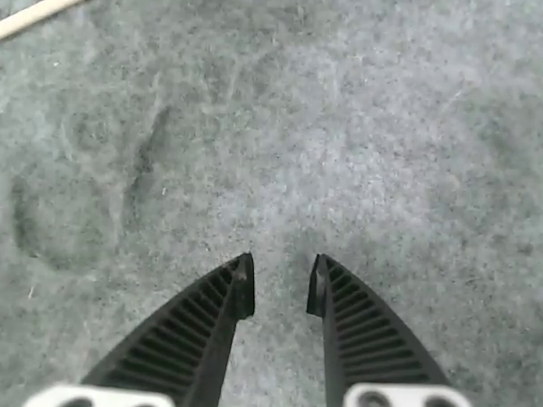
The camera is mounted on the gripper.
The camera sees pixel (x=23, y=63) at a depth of 173 millimetres.
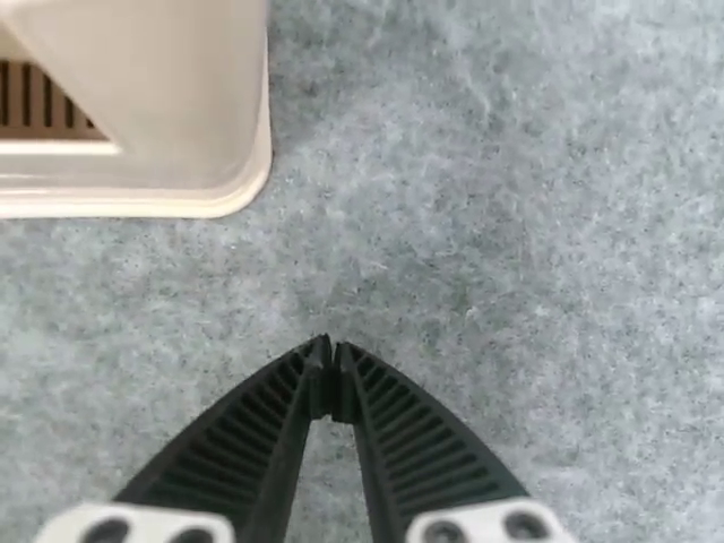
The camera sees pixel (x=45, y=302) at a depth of 134 millimetres.
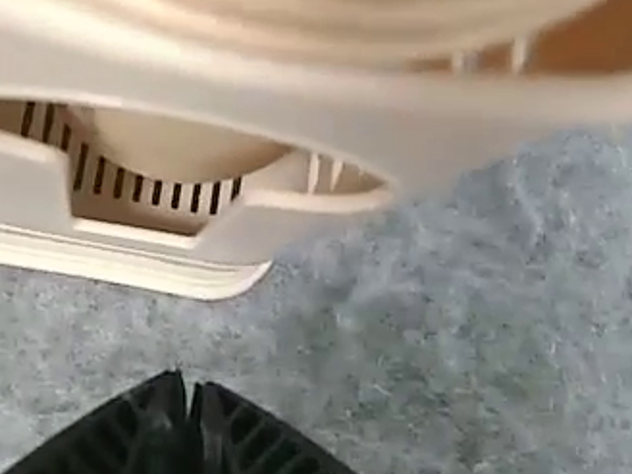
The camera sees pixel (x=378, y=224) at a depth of 222 millimetres.
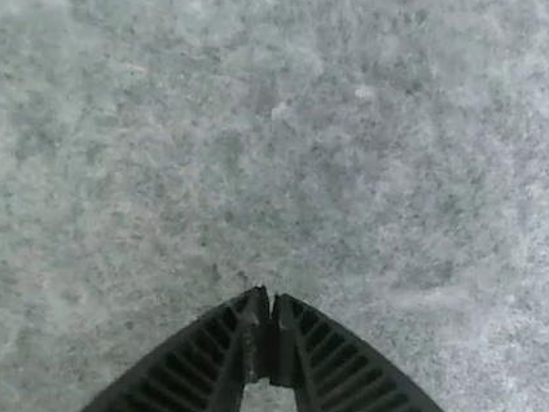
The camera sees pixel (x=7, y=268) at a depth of 125 millimetres.
